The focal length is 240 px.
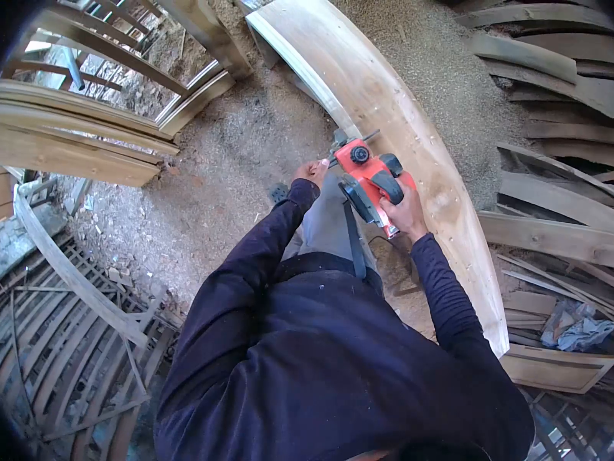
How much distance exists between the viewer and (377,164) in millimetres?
505

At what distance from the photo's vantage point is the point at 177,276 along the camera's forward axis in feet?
5.077

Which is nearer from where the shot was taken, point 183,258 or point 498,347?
point 498,347

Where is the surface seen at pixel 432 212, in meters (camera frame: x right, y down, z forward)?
(0.353, -0.055, 0.601)

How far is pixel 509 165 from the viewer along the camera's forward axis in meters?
1.151

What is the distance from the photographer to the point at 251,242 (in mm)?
412

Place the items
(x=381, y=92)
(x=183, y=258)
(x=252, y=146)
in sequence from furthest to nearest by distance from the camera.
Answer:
(x=183, y=258)
(x=252, y=146)
(x=381, y=92)

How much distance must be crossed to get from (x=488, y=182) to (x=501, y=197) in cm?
18.0

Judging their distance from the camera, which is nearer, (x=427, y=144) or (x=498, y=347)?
(x=427, y=144)

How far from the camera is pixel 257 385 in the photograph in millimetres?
171

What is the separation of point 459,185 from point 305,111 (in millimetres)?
909

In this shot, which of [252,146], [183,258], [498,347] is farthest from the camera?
[183,258]

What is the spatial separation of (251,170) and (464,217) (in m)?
1.088

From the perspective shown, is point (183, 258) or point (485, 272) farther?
point (183, 258)

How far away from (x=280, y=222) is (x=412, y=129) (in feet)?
1.429

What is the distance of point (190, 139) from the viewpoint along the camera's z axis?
1171 mm

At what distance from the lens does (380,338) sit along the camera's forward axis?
0.249 metres

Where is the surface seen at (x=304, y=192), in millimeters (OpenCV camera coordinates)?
(-5, -81, 502)

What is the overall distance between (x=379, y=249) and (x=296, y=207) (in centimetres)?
114.0

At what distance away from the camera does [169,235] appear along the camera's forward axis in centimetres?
142.5

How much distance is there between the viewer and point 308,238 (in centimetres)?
73.0

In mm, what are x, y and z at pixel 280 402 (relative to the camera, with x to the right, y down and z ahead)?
(-24, 139, 154)

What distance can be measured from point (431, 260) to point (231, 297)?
1.198ft
